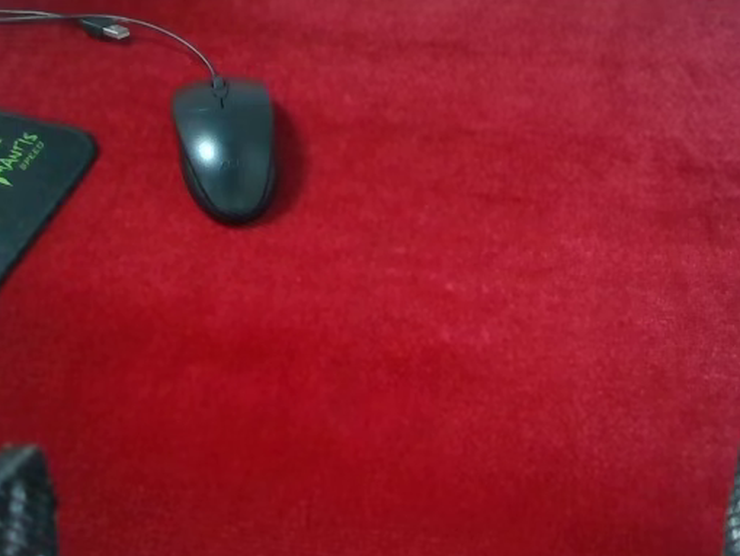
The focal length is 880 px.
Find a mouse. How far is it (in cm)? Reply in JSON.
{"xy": [224, 115], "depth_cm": 48.6}
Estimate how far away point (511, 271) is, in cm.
46.9
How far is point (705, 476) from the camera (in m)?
0.394
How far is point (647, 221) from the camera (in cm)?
49.6
